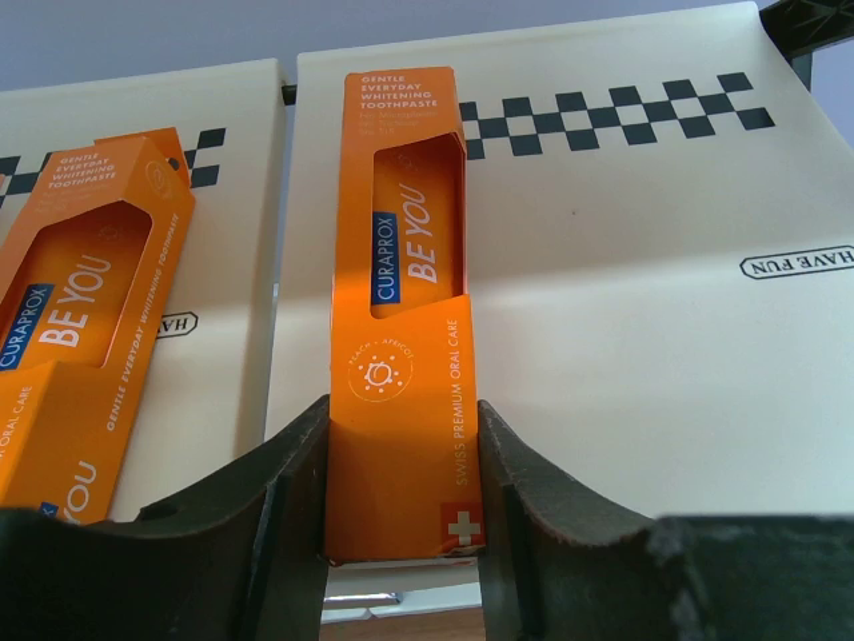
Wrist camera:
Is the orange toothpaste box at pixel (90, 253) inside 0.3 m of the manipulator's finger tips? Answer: yes
